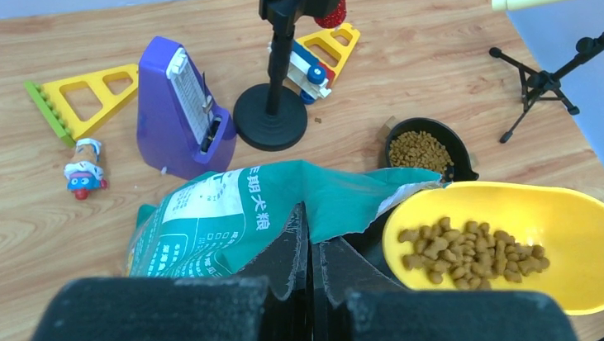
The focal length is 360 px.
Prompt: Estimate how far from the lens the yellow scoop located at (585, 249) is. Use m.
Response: 0.174 m.

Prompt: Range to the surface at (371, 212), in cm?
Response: Its depth is about 12.3 cm.

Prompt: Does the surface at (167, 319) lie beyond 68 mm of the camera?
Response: No

